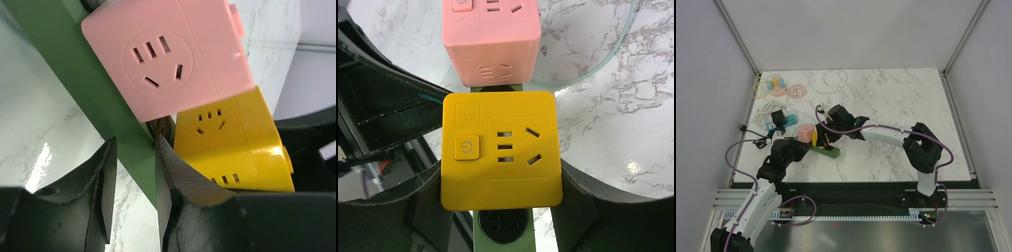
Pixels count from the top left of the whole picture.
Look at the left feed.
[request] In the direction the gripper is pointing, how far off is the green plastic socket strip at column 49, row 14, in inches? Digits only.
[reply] 1.0
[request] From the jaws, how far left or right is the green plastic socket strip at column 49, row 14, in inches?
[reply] left: 1.5
